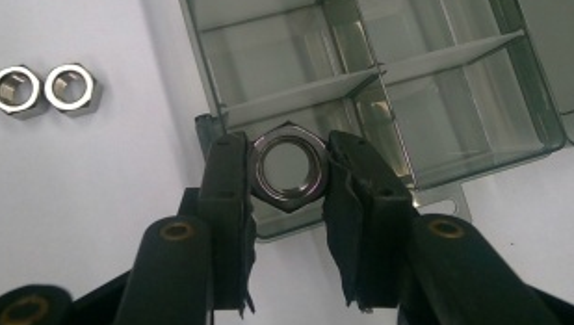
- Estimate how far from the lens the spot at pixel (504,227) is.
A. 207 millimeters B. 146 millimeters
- A
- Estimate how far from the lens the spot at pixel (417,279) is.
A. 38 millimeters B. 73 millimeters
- B
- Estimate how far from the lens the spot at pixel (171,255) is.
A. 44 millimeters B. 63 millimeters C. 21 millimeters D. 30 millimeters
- B
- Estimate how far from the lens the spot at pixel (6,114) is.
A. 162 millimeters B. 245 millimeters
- A
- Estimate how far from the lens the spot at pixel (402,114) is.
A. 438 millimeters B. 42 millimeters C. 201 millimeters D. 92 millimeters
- C
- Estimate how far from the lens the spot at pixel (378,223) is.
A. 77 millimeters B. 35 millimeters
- A
